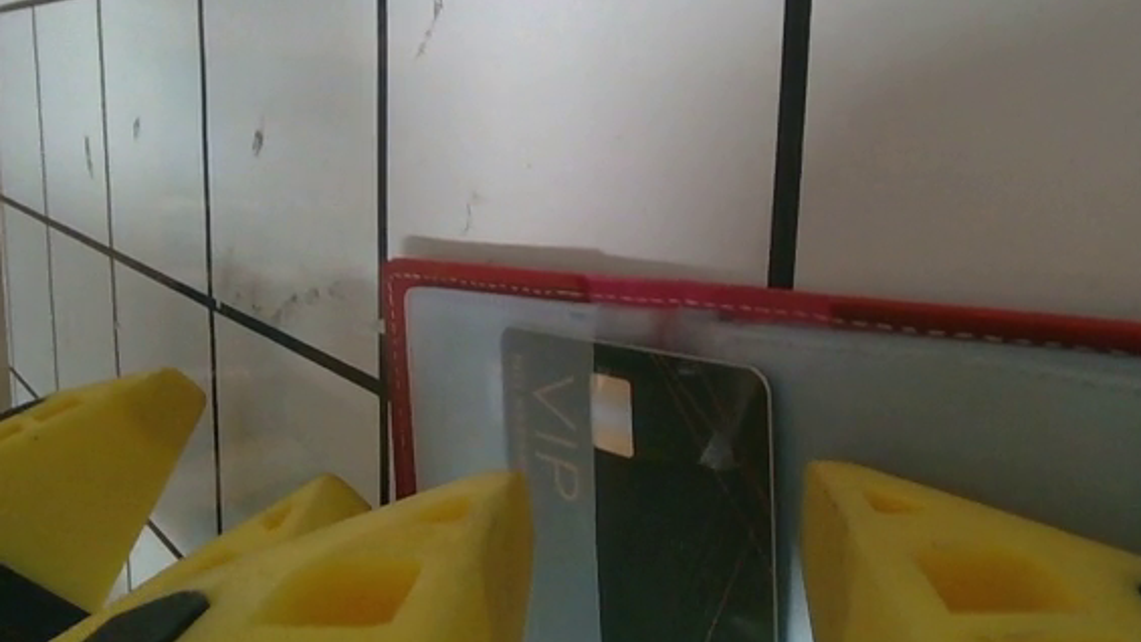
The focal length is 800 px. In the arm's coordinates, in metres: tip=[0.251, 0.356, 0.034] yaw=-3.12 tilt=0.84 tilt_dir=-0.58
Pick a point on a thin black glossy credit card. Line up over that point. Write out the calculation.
Thin black glossy credit card: at (667, 433)
Spot straight below the gripper: (750, 469)
Gap right in the picture ≈ -0.014 m
Gap up in the picture ≈ 0.002 m
Picture right, in the arm's axes = (cos(yaw), sin(yaw)) = (cos(-3.12), sin(-3.12)) = (-1.000, -0.022)
Picture up, in the arm's axes = (-sin(yaw), cos(yaw)) = (0.022, -1.000)
Move = gap right × picture right + gap up × picture up = -0.014 × (-1.000, -0.022) + 0.002 × (0.022, -1.000) = (0.014, -0.002) m
New position = tip + move = (0.251, 0.356) + (0.014, -0.002) = (0.265, 0.354) m
Distance to move = √(0.014² + (-0.002)²) = 0.014 m
Lined up to begin with (within 0.02 m)? 0.014 < 0.02, so yes
